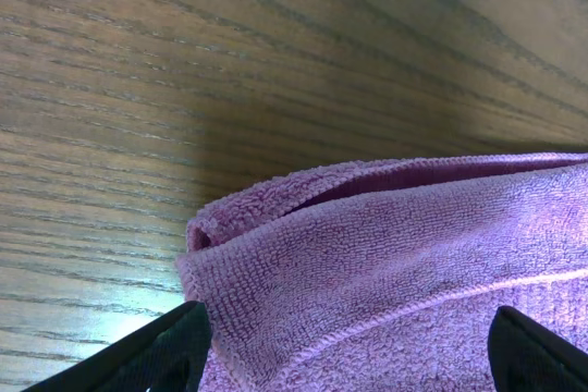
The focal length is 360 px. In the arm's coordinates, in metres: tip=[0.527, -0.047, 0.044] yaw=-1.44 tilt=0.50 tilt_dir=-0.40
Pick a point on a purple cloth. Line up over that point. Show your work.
Purple cloth: at (355, 265)
Spot straight below the gripper: (323, 293)
Offset right in the picture ~ 0.011 m
Offset up in the picture ~ 0.009 m
Picture right, in the arm's axes = (cos(yaw), sin(yaw)) = (cos(-1.44), sin(-1.44)) = (0.130, -0.991)
Picture up, in the arm's axes = (-sin(yaw), cos(yaw)) = (0.991, 0.130)
Move = offset right * picture right + offset up * picture up = 0.011 * (0.130, -0.991) + 0.009 * (0.991, 0.130) = (0.010, -0.010) m
Target = tip + move = (0.527, -0.047) + (0.010, -0.010) = (0.537, -0.057) m
Distance to move = sqrt(0.010**2 + (-0.010)**2) = 0.014 m
Lined up to begin with (within 0.02 m)? 0.014 < 0.02, so yes
